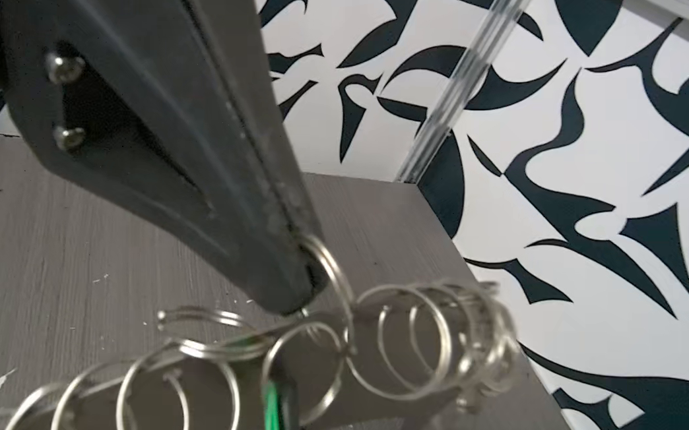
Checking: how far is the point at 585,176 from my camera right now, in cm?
about 63.1 cm
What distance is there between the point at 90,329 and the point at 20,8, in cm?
about 39.9 cm
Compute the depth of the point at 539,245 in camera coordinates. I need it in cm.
about 67.9 cm
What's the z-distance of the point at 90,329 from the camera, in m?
about 0.395 m
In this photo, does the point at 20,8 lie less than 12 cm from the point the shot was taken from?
yes
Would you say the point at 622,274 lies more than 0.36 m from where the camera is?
yes
